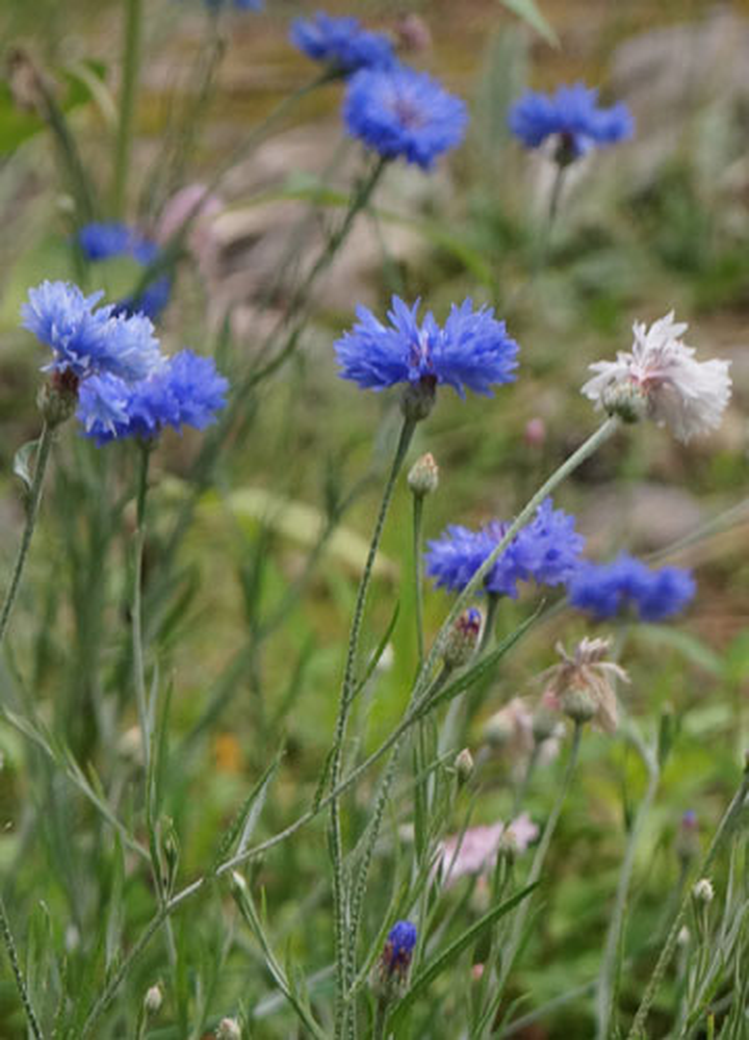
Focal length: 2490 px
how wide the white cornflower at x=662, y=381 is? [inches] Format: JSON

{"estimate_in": 1.4}

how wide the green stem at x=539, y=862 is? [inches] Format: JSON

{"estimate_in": 0.1}

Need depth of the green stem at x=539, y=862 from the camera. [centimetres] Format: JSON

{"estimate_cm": 68.6}

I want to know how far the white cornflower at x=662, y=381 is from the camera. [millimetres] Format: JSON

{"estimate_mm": 620}

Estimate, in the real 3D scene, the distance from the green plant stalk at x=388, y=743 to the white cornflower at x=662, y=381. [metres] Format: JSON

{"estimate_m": 0.120}

